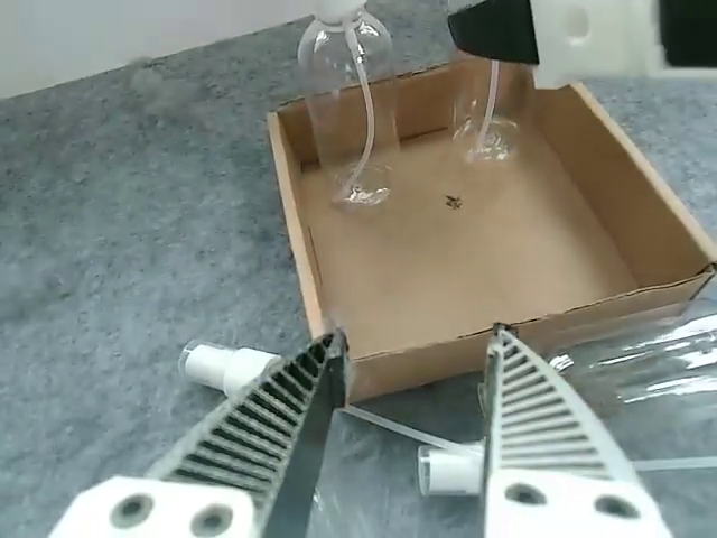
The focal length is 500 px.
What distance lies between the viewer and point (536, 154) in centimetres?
27.9

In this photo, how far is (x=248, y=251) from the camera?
0.26 meters

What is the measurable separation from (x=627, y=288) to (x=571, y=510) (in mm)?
181

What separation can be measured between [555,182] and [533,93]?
0.180 ft

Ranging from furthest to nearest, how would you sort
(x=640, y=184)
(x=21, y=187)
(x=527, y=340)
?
(x=21, y=187) > (x=640, y=184) > (x=527, y=340)

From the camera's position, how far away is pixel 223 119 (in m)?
0.33

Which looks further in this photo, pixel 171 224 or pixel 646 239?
pixel 171 224

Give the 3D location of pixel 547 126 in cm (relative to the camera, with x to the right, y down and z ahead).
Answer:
(10.4, -7.8, 27.8)

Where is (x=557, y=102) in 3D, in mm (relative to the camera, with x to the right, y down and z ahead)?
(103, -86, 263)

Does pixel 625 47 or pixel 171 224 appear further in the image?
pixel 171 224

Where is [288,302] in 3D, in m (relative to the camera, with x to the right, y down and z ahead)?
(-0.033, 0.016, 0.243)

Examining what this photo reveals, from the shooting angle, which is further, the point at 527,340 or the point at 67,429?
the point at 67,429

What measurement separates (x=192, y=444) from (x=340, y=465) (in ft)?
0.39

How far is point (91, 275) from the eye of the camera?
26.7 cm

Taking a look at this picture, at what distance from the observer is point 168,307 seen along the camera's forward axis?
9.80 inches

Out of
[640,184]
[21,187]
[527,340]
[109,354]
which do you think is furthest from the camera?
[21,187]

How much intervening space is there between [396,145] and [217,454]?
0.21 m

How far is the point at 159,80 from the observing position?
366mm

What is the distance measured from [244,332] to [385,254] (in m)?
0.08

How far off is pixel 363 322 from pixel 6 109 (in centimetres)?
32.5

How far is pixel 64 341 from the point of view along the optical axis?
24.5cm

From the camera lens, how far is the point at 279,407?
0.10 metres

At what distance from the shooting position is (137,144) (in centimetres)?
32.6
